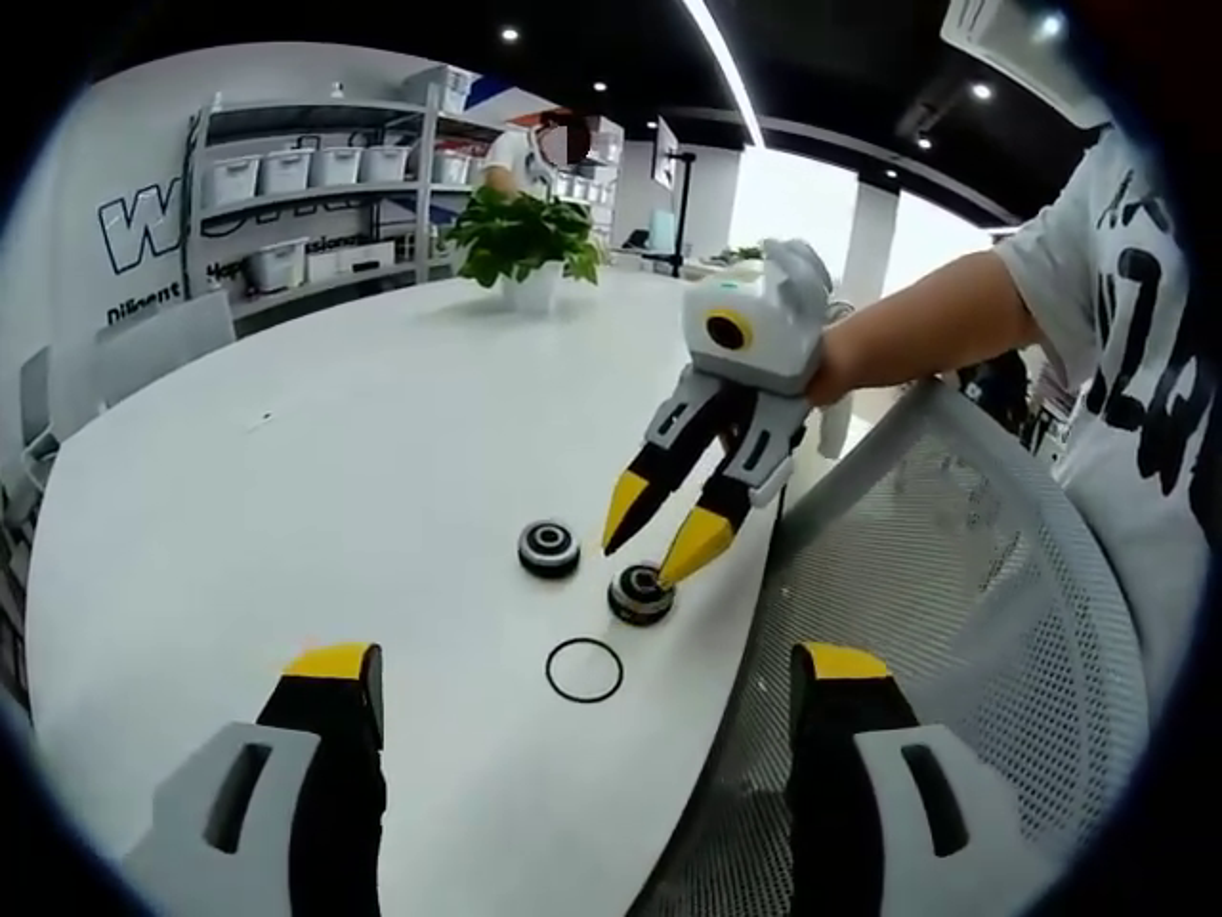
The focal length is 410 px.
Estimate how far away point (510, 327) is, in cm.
76.3
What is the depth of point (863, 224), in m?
3.908
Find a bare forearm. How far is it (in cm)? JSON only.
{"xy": [913, 342], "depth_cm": 23.3}
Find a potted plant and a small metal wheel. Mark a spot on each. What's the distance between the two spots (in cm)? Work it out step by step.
Potted plant: at (527, 239), depth ≈ 75.5 cm
Small metal wheel: at (548, 553), depth ≈ 26.5 cm
Offset across the image ≈ 55.2 cm
Depth offset = 75.5 − 26.5 = 49.0 cm
Straight-line distance = √(offset across the image² + depth offset²) = √(55.2² + 49.0²) = 73.8 cm
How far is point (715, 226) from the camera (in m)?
4.793
